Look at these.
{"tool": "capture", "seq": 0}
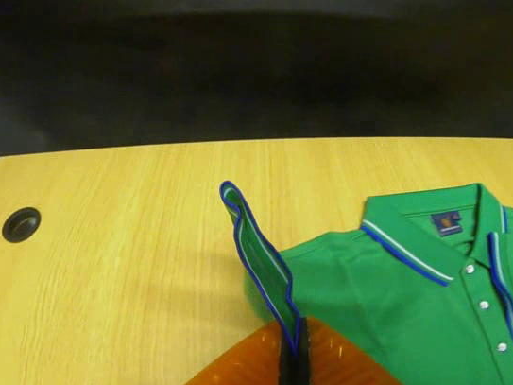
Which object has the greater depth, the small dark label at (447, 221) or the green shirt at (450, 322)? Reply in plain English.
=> The small dark label is further away.
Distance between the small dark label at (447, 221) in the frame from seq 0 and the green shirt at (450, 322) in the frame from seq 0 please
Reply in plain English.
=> ~9.5 cm
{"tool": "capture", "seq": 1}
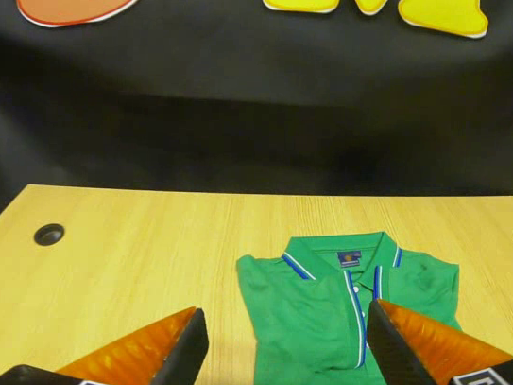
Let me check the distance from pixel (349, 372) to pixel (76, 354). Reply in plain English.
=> They're about 30.4 cm apart.
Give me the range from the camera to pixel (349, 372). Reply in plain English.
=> That's 24.2 cm.
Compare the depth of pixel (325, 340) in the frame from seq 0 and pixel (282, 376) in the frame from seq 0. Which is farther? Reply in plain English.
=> That's pixel (325, 340) in the frame from seq 0.
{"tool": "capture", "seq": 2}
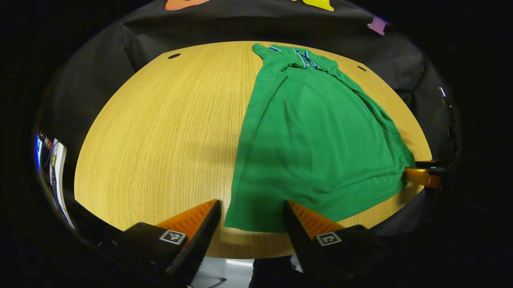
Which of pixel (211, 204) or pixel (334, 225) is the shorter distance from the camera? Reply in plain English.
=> It's pixel (334, 225).
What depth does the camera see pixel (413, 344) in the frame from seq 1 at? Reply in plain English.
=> I'd say 8.7 cm.
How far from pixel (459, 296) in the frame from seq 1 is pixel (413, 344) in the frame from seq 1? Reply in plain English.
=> My estimate is 32.4 cm.
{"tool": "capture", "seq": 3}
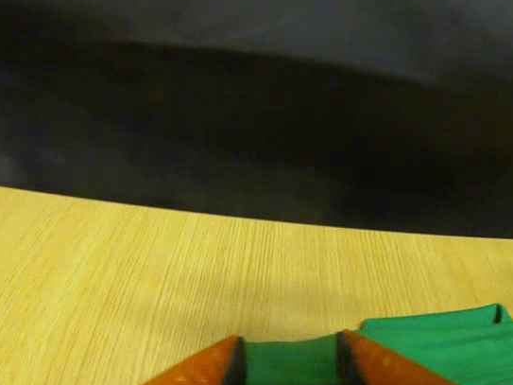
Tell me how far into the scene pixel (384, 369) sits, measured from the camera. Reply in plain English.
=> That's 8.1 cm.
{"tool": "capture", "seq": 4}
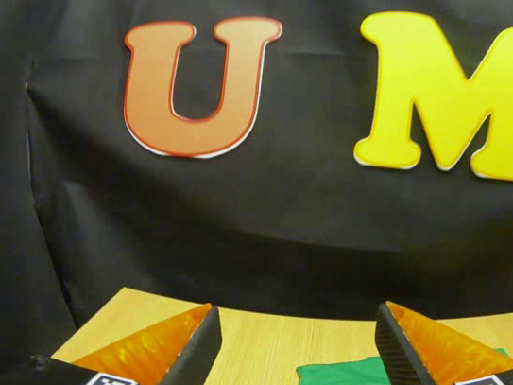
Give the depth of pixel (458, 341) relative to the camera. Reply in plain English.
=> 8.8 cm, roughly.
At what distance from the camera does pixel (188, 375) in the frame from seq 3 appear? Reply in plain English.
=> The camera is 8.7 cm from pixel (188, 375) in the frame from seq 3.
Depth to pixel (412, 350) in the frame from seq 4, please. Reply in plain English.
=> Approximately 9.0 cm.
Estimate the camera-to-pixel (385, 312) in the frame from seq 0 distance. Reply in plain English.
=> About 16.0 cm from the camera.
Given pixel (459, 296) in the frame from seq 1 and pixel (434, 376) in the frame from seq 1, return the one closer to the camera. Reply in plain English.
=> Going with pixel (434, 376) in the frame from seq 1.
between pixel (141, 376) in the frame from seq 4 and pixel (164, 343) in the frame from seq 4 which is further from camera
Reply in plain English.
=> Farther: pixel (164, 343) in the frame from seq 4
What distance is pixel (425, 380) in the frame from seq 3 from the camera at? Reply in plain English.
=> I'd estimate 6.9 cm.
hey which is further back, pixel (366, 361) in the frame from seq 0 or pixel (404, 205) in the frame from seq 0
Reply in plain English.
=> I think pixel (404, 205) in the frame from seq 0.
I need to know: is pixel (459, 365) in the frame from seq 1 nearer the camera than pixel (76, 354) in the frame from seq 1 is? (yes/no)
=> yes
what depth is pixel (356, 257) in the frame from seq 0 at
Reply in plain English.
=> Pixel (356, 257) in the frame from seq 0 sits about 19.3 cm away.
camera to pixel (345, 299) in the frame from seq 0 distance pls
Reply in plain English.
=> About 17.1 cm.
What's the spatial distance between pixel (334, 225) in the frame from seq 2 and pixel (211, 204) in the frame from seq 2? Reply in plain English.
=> Estimated: 12.2 cm.
